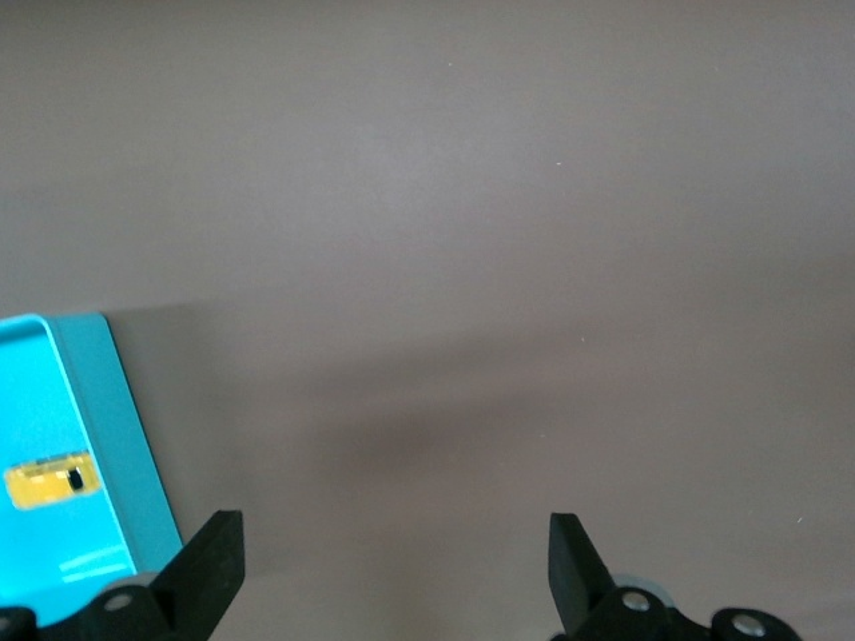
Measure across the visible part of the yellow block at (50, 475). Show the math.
True size ≈ 4.8 cm
Opposite edges: (47, 460), (57, 503)
Apparent size = √((57 - 47)² + (503 - 460)²) = 44 px
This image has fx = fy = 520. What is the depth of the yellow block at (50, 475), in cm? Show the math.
Distance from the camera = focal length · true size / apparent size = 520 · 4.8 / 44 = 56.7 cm
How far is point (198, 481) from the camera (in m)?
0.60
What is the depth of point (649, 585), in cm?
64.2
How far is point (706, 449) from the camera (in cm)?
61.3
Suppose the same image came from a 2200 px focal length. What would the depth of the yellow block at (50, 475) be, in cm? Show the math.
Distance from the camera = focal length · true size / apparent size = 2200 · 4.8 / 44 = 240.0 cm
